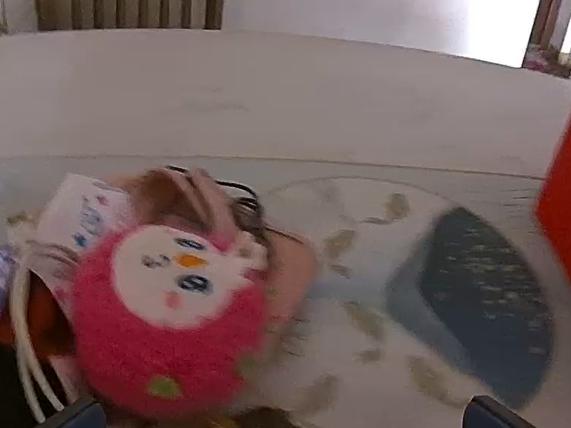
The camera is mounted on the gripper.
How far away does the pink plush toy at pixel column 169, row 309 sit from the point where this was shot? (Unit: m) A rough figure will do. About 0.23 m
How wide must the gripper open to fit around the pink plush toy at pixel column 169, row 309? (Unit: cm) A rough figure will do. About 9 cm
